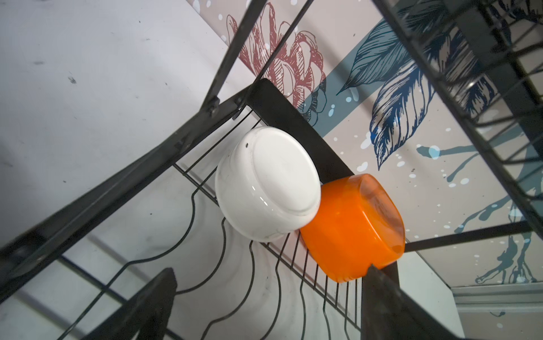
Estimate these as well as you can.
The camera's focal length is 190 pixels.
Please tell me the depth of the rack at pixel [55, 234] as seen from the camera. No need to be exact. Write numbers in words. eighty-four millimetres
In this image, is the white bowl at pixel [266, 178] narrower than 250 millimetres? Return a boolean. true
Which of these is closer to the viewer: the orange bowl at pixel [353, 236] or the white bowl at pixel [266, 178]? the white bowl
